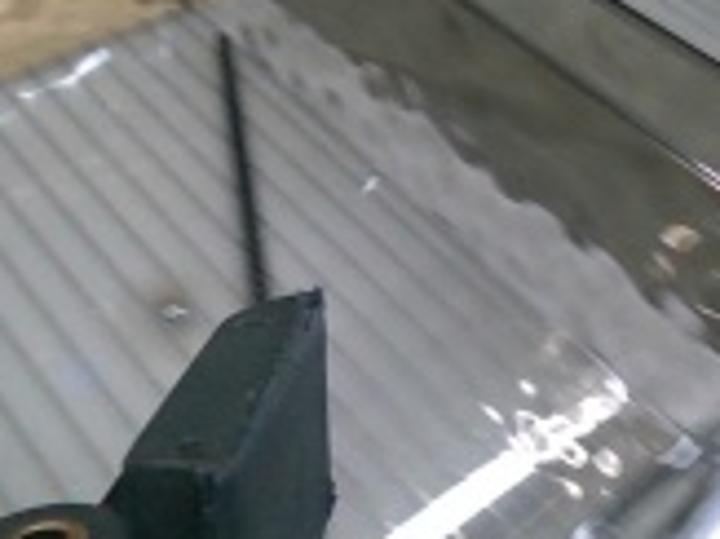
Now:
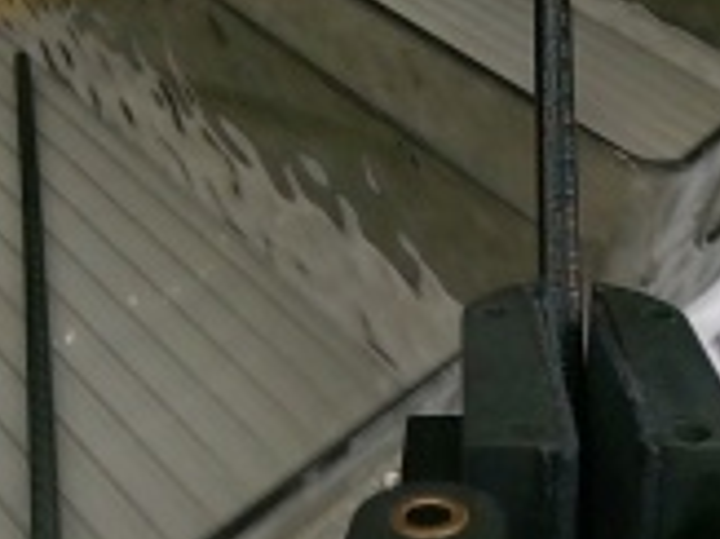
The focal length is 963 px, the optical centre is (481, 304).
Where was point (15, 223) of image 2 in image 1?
[231, 209]
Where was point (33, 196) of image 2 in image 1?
[246, 182]
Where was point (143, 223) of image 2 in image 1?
[350, 210]
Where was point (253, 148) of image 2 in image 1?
[477, 143]
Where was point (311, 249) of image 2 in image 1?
[528, 246]
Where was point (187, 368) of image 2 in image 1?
[405, 361]
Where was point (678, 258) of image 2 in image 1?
out of view
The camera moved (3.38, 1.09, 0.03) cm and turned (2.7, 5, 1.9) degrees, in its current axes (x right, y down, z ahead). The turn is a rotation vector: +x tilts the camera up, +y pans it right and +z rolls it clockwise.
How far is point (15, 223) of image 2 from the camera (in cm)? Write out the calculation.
Same point in image 1: (231, 209)
Lens distortion: small
Without the rotation = (231, 209) rotated by (-2.7, -5, -1.9) degrees = (138, 263)
Parallax in x = 138 - 15 = 123 px
Pixels from centre = 138 - 481 = -343 px
Depth = (focal length · move right - pixels from centre · move ahead) / parallax = (963 · 3.38 - (-343) · 0.03) / 123 = (3254.94 - (-10.29)) / 123 = 3265.23 / 123 = 26.5 cm
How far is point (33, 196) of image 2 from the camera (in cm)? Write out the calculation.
Same point in image 1: (246, 182)
Lens distortion: small
Without the rotation = (246, 182) rotated by (-2.7, -5, -1.9) degrees = (153, 235)
Parallax in x = 153 - 33 = 120 px
Pixels from centre = 153 - 481 = -328 px
Depth = (focal length · move right - pixels from centre · move ahead) / parallax = (963 · 3.38 - (-328) · 0.03) / 120 = (3254.94 - (-9.84)) / 120 = 3264.78 / 120 = 27.2 cm
